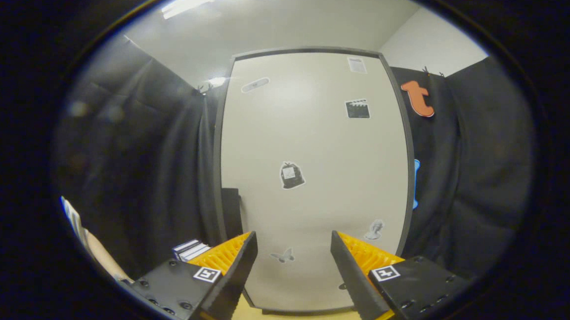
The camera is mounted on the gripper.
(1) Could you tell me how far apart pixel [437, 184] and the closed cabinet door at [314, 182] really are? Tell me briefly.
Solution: Just about 78.3 cm.
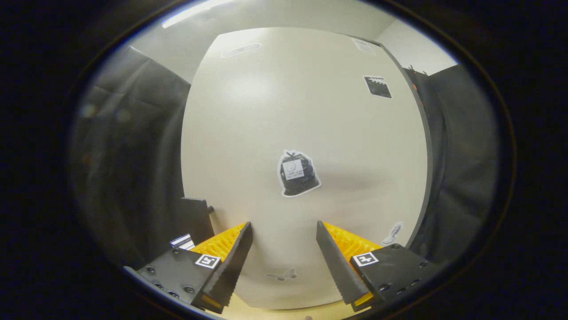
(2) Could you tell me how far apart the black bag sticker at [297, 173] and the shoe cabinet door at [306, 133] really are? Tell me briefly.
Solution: Just about 4.8 cm.
